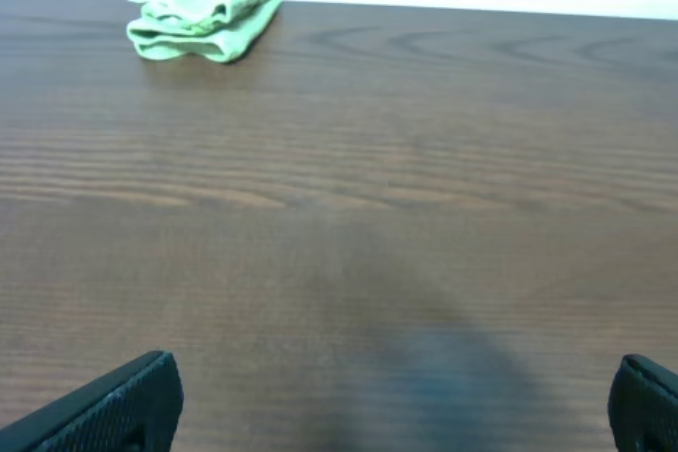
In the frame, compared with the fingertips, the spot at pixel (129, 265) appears higher.
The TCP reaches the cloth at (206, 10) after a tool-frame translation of 17 cm to the left, 5 cm up and 40 cm forward.
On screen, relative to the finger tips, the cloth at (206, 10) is higher.
